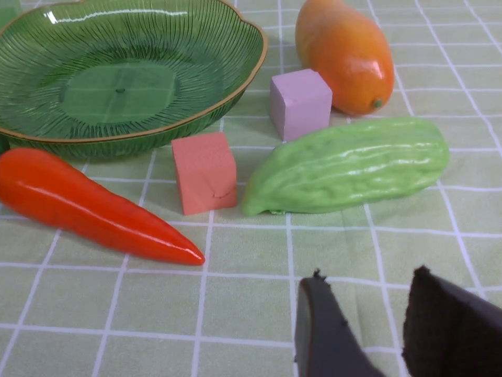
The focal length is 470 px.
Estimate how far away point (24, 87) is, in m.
0.428
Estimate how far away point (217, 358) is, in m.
0.233
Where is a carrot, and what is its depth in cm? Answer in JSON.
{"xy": [89, 204], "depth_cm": 28.2}
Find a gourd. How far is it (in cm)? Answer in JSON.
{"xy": [348, 165], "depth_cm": 26.9}
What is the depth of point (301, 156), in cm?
27.3
